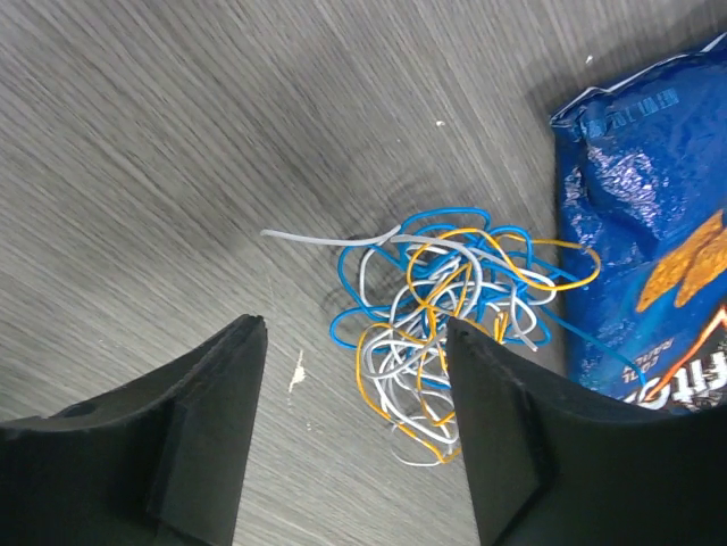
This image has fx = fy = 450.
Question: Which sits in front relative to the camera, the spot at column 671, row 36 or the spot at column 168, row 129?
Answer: spot at column 168, row 129

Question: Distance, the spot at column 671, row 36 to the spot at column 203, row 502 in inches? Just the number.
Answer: 9.9

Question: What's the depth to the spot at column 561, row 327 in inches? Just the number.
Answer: 10.0

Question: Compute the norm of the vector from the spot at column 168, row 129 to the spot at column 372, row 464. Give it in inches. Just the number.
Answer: 7.8

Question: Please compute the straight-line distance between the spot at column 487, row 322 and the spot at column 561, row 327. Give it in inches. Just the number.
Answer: 2.3

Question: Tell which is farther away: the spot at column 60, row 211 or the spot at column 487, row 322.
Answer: spot at column 487, row 322

